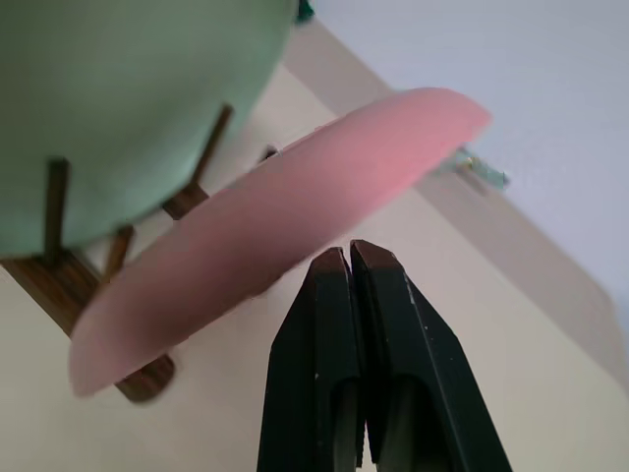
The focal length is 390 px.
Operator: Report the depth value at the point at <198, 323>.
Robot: It's 8.5 cm away.
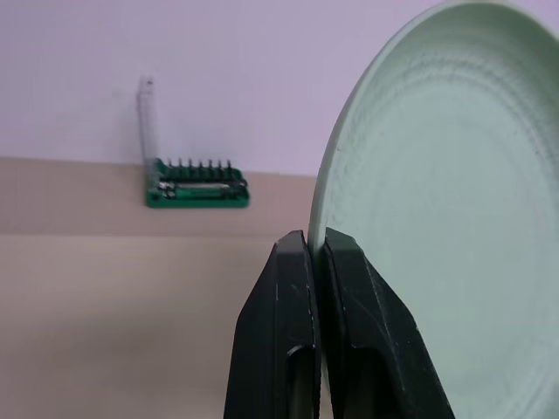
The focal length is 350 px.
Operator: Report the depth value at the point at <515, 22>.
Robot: It's 14.2 cm away.
